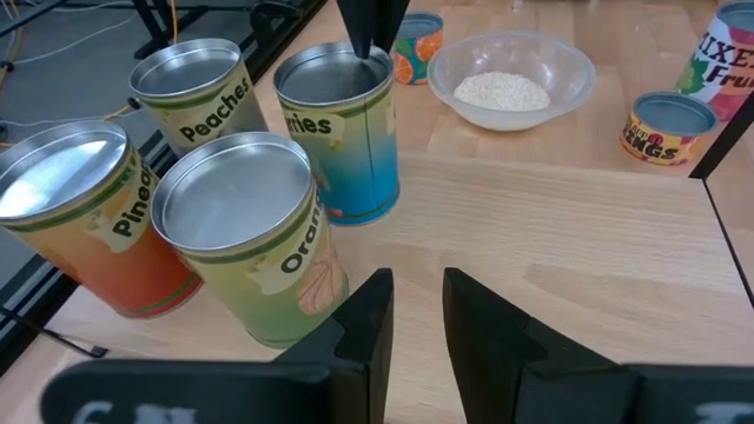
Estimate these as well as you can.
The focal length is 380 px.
Quick one: in the hand's frame, is the peach-label can @ (194,90) up or down from the tool line, and how far, in centimeters?
up by 4.9 cm

What's nearer the fingertips, the orange-label can @ (255,242) or the blue-labelled can @ (352,147)?
the orange-label can

What is the depth value of the pineapple-label can @ (73,218), in centimeters?
16.8 cm

Does the TCP fall short of the peach-label can @ (194,90) after 7 cm along its heading?
yes

